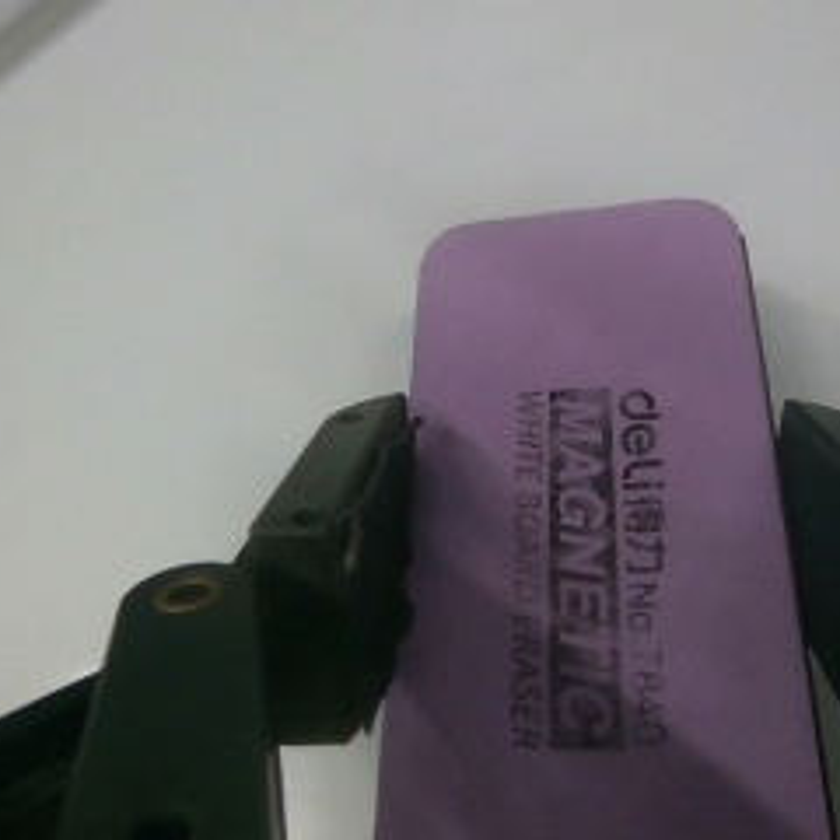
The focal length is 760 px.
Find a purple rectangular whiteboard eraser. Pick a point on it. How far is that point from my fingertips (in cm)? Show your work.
Where the fingertips would meet: at (577, 463), depth ~ 11.2 cm
Purple rectangular whiteboard eraser: at (596, 708), depth ~ 7.8 cm
Ahead = object depth - fingertip depth = 7.8 - 11.2 = -3.4 cm
Right of the fingertips ~ -0.1 cm
Down from the fingertips ~ 2.3 cm
Distance = sqrt(ahead**2 + right**2 + down**2) = sqrt((-3.4)**2 + (-0.1)**2 + 2.3**2) = 4.1 cm
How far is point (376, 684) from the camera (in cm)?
7.9
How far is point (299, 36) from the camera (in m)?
0.198
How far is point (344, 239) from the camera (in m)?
0.165
